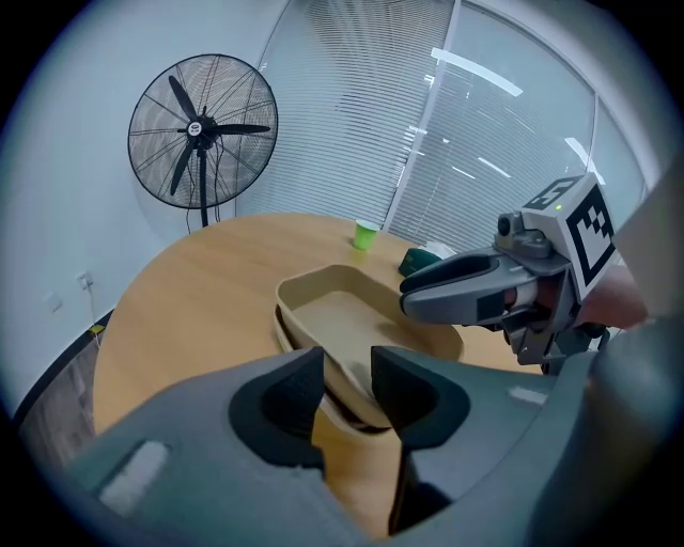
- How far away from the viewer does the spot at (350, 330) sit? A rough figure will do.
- 15 cm
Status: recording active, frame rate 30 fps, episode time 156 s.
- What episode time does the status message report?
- The status message reports an episode time of 156 s.
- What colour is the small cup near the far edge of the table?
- Bright green
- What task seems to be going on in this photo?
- Two grippers seem to be about to handle the stacked trays on the table.
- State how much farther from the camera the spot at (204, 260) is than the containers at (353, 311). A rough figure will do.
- 8 cm
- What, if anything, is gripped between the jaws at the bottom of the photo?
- Nothing, the jaws are open
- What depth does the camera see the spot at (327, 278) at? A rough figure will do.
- 17 cm
